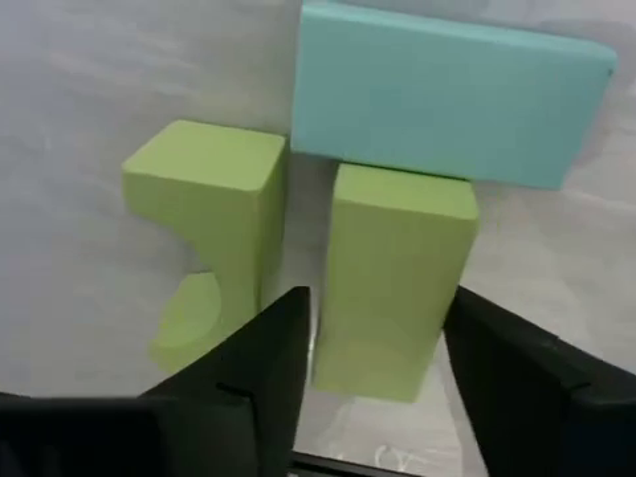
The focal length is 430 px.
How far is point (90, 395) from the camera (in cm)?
19.6
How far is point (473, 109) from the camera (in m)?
0.085
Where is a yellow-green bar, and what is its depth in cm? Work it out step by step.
Position in the image: (396, 265)
Edges: (327, 276), (453, 293)
Apparent size = √((453 − 327)² + (293 − 276)²) = 127 px
Real size ≈ 2.8 cm
Distance = focal length × real size / apparent size = 430 × 2.8 / 127 = 9.5 cm
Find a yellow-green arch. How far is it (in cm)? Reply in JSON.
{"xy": [202, 227], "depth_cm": 8.8}
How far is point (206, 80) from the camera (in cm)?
10.5
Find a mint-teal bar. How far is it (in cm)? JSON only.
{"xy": [447, 97], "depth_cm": 8.4}
